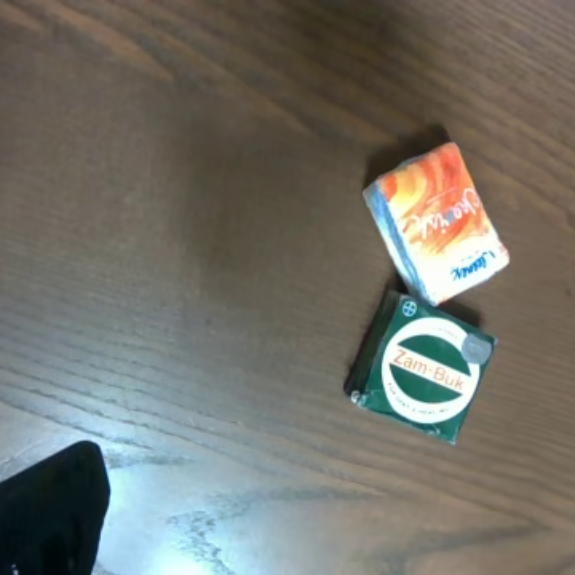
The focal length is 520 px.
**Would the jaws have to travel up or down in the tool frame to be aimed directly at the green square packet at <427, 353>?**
It's down.

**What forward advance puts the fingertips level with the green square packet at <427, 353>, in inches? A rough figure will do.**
6 in from the fingertips.

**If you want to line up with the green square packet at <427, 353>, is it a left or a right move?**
I'd say right.

